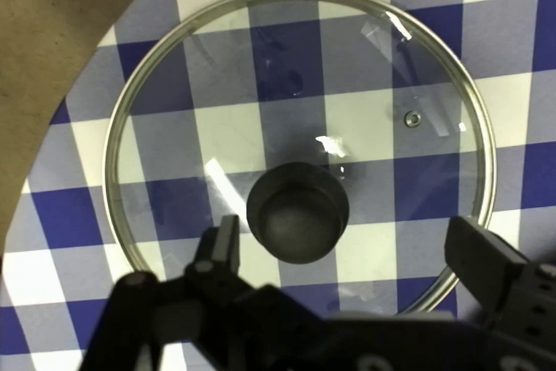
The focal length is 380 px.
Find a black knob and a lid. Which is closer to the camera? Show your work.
Black knob: pixel (298, 216), depth ≈ 18.5 cm
Lid: pixel (295, 66), depth ≈ 22.2 cm
Depths: 18.5 < 22.2
Closer: black knob
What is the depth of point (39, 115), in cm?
101.3
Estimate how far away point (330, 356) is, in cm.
7.6
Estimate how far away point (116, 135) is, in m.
0.24
